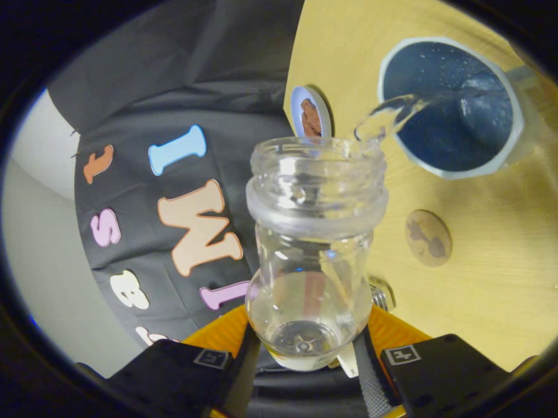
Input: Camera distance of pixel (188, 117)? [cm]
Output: 68.7
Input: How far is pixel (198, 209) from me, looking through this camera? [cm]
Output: 69.8
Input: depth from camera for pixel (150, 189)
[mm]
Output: 702
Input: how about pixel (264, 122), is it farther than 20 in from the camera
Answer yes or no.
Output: yes
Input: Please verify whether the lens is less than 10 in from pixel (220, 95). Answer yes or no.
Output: no
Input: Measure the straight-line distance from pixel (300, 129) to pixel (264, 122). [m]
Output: 0.321
